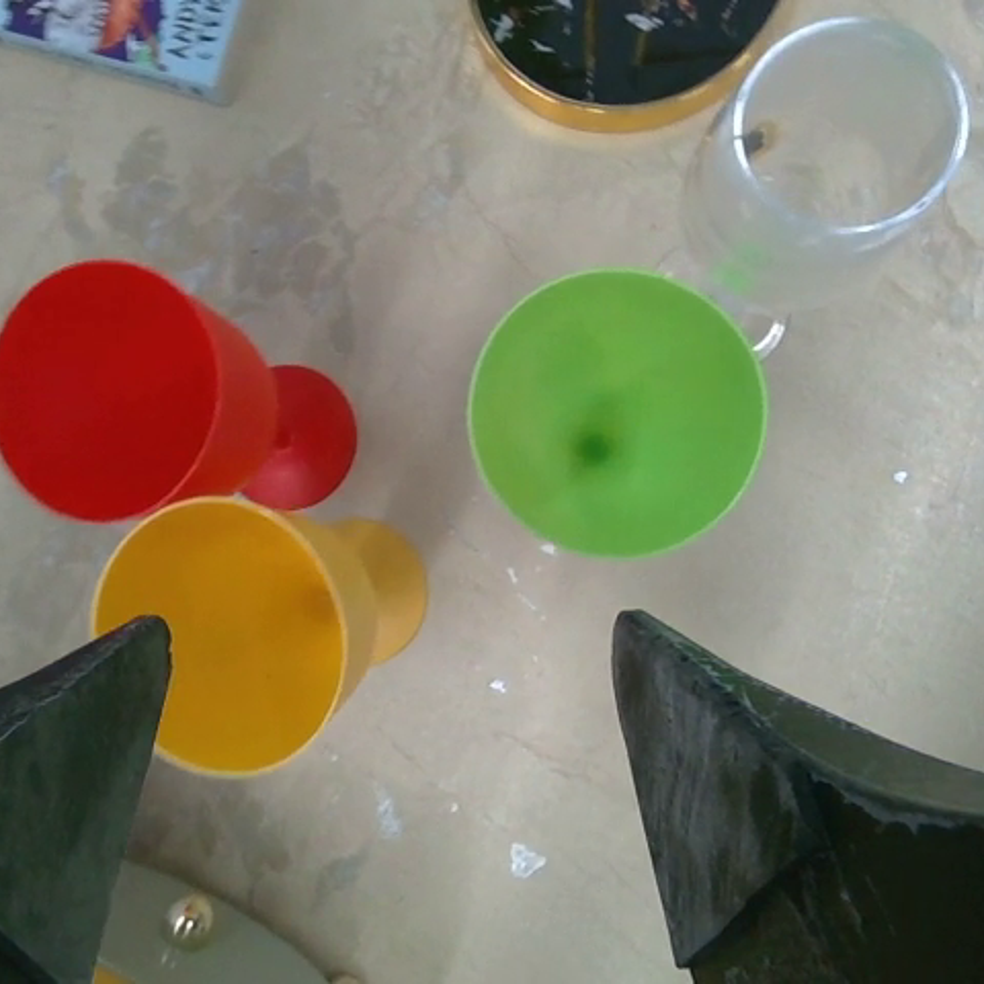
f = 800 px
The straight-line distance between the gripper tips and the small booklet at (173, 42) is 15 inches.
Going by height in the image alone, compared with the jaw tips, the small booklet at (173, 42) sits higher.
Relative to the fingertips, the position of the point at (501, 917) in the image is lower.
